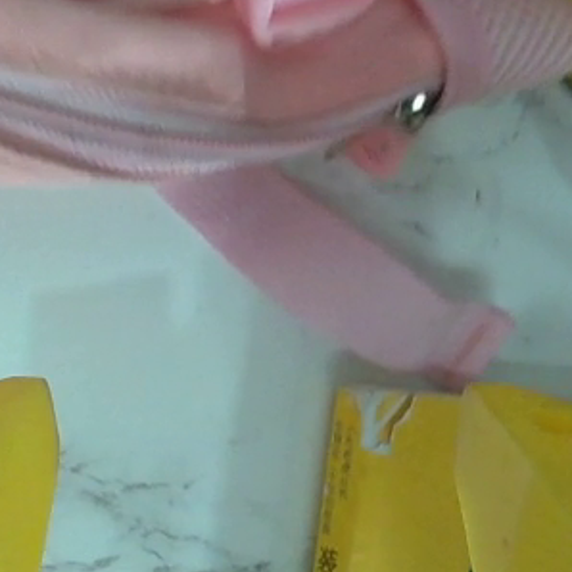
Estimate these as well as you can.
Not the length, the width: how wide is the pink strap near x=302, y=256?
0.027 m
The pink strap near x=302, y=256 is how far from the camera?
0.187 m
